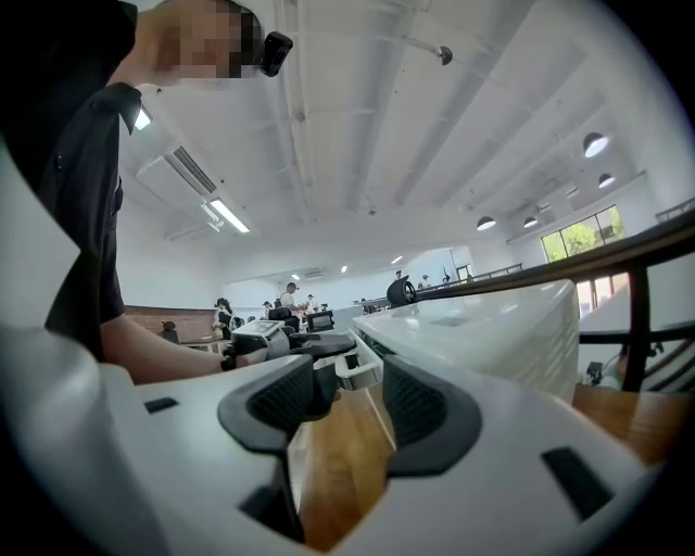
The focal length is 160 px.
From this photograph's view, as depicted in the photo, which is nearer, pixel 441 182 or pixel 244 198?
pixel 244 198

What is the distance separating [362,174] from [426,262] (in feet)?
12.107

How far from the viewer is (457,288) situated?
68.5 cm

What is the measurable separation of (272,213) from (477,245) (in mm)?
6267

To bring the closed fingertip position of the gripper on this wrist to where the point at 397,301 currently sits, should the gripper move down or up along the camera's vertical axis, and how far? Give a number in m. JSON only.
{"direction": "down", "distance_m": 0.114}

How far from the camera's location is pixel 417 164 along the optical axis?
9.864 feet

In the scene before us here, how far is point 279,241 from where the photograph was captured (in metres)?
4.044

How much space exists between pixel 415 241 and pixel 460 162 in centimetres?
237.8

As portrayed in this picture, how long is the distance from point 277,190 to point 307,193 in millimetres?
615

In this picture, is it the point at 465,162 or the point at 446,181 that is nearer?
the point at 465,162

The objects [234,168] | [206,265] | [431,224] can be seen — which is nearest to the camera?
[234,168]

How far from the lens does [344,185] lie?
131.42 inches

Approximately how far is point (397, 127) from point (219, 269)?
16.909 ft

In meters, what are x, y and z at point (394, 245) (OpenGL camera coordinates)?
(1.324, 0.813, -4.412)

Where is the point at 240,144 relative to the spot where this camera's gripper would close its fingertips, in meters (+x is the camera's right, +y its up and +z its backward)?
(-1.521, 1.921, -1.616)

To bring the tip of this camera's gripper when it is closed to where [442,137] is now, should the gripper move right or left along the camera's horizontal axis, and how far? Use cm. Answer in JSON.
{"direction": "right", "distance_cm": 177.6}

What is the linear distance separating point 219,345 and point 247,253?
244.0 centimetres

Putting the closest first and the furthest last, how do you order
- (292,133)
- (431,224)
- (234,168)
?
1. (292,133)
2. (234,168)
3. (431,224)

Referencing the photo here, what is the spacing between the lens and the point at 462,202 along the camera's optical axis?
14.264 feet

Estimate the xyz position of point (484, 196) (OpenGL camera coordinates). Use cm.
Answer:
(432.5, 248.8, -393.8)

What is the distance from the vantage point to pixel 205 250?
10.782 feet

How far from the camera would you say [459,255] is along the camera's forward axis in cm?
497.3

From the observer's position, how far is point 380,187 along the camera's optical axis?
3627 mm

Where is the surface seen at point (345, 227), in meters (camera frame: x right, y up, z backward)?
(-0.035, 1.284, -4.299)

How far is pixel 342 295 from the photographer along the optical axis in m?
5.749

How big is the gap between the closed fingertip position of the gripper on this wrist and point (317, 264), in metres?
4.102

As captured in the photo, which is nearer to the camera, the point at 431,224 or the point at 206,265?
the point at 206,265
